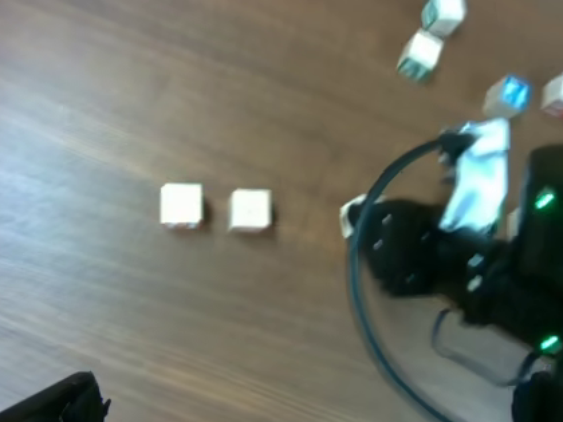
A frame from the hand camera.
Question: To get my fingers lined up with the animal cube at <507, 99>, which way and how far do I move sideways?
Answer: right 19.8 cm

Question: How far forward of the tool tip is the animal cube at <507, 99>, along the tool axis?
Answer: approximately 40.1 cm

